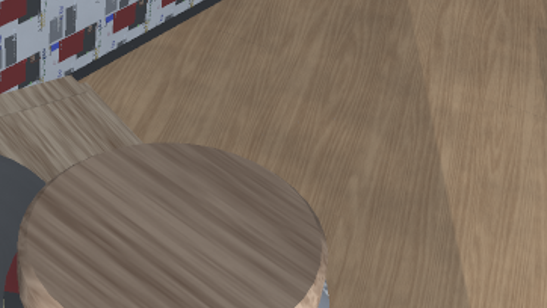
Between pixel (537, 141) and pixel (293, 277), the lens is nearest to pixel (293, 277).
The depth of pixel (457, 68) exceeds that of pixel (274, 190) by 78.3 cm.
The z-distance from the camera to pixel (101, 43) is 79.0 cm.
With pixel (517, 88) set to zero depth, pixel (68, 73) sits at -29.8 cm.
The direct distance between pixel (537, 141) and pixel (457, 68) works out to 12.1 cm.
